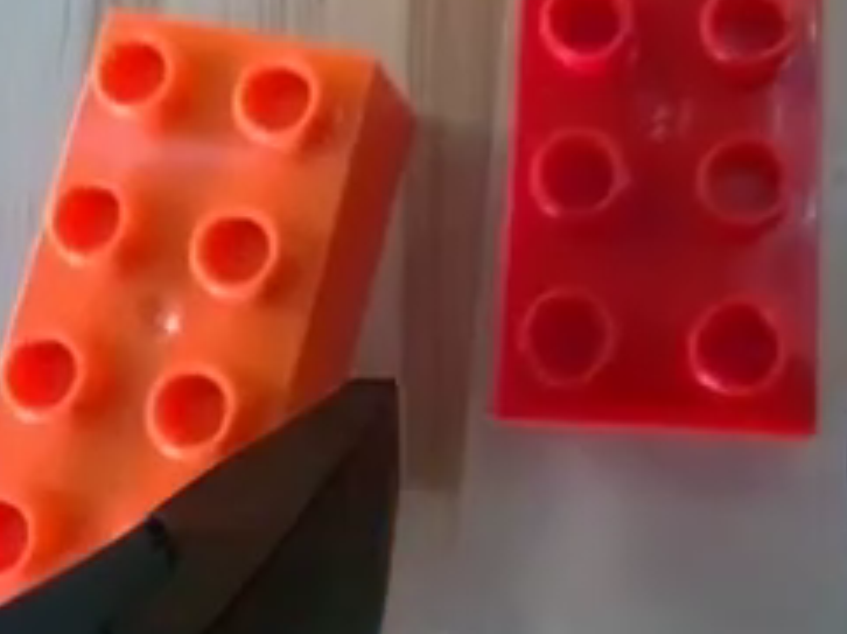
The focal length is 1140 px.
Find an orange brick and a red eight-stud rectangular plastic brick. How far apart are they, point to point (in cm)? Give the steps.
Orange brick: pixel (169, 306), depth ≈ 11.4 cm
Red eight-stud rectangular plastic brick: pixel (659, 127), depth ≈ 11.3 cm
Gap in the image plane ≈ 5.2 cm
Depth gap = 11.4 - 11.3 = 0.1 cm
Distance = sqrt(gap in the image plane^2 + depth gap^2) = sqrt(5.2^2 + 0.1^2) = 5.2 cm
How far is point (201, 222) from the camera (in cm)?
11.3
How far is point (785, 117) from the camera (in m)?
0.111
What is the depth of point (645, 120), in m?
0.113
